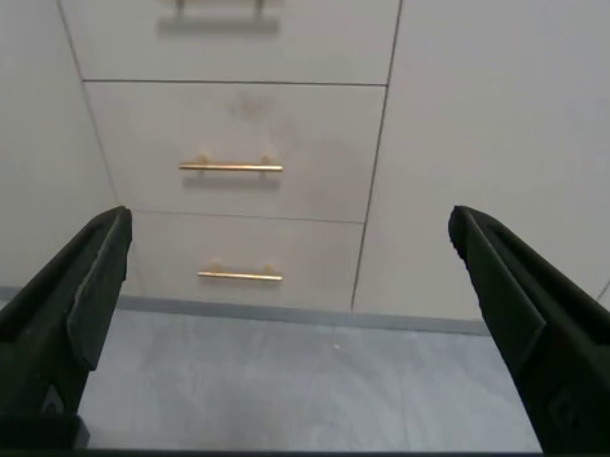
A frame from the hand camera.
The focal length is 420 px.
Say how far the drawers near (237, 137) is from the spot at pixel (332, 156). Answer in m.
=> 0.141 metres
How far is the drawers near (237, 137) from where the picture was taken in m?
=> 0.612 metres
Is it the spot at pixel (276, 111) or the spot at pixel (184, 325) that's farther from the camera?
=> The spot at pixel (184, 325)
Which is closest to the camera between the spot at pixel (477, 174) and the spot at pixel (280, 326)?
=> The spot at pixel (477, 174)
